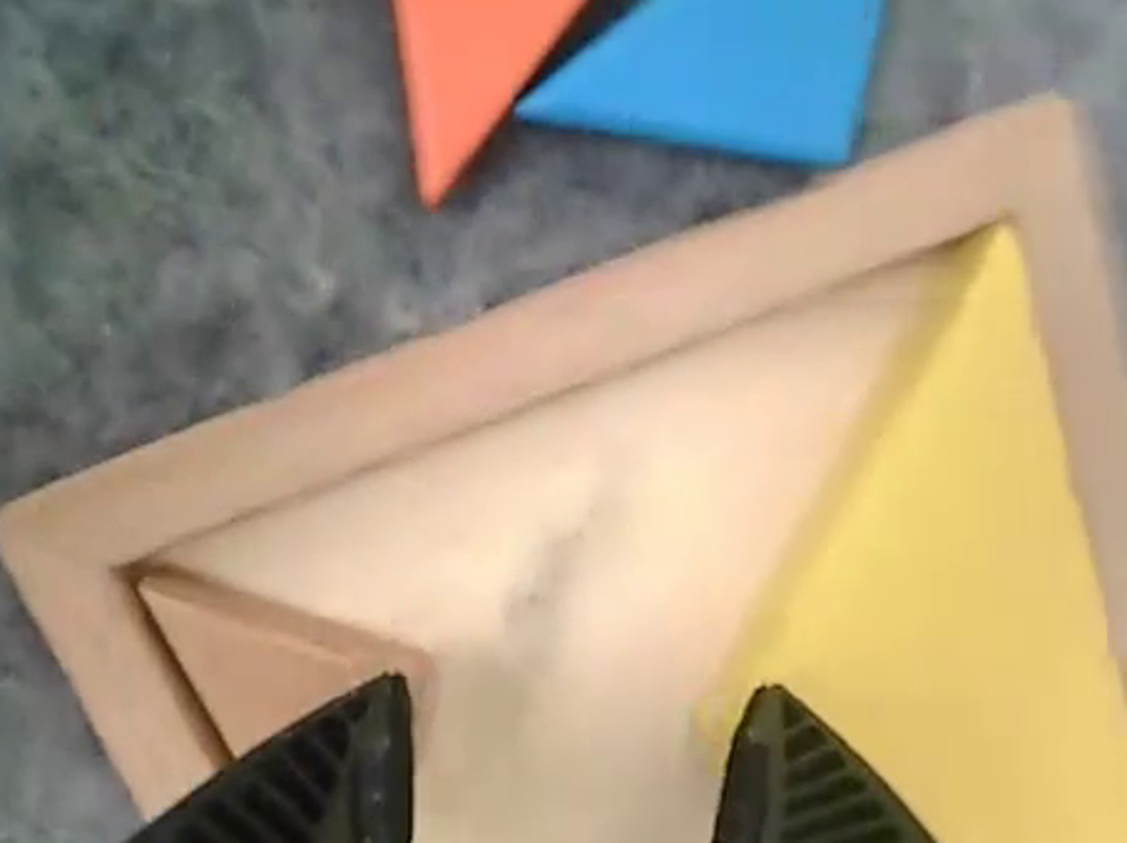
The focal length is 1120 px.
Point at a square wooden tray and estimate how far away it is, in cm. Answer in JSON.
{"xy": [551, 493], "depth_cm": 13.1}
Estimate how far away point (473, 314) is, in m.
0.125
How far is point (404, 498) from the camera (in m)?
0.130
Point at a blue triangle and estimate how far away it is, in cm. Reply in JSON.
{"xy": [750, 58], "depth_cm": 11.3}
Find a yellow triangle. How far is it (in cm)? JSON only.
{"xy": [931, 612], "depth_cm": 13.1}
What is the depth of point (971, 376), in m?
0.124
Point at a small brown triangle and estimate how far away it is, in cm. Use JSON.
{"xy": [262, 662], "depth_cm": 13.0}
